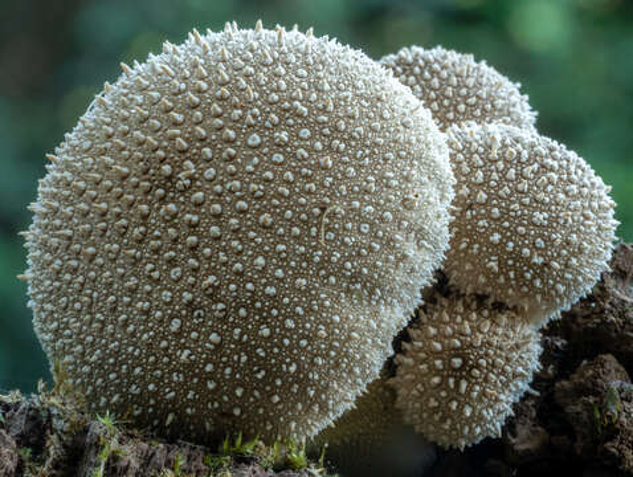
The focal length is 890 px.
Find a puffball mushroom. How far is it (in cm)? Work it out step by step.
Pixel: (236, 233)
Endpoints: (73, 380), (403, 86)
Apparent size = √((403 − 73)² + (380 − 86)²) = 442 px
Physical size ≈ 4.1 cm
Distance = focal length × physical size ÷ apparent size = 890 × 4.1 ÷ 442 = 8.3 cm
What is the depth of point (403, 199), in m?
0.08
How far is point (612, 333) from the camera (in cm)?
9.9
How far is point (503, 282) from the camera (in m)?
0.09
